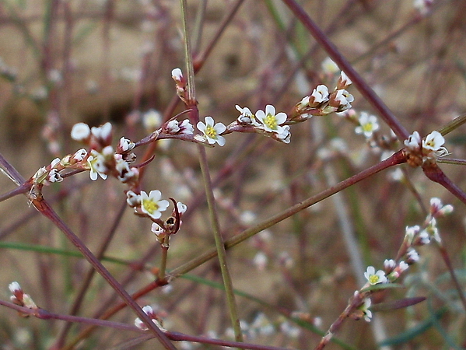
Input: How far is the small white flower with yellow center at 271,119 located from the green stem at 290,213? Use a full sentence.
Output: The Euclidean distance from the small white flower with yellow center at 271,119 to the green stem at 290,213 measures 18 mm.
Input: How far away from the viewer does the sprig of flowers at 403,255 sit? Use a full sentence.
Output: The camera is separated from the sprig of flowers at 403,255 by 158 mm.
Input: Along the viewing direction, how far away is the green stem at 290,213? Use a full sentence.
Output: The green stem at 290,213 lies at roughly 141 mm from the camera.
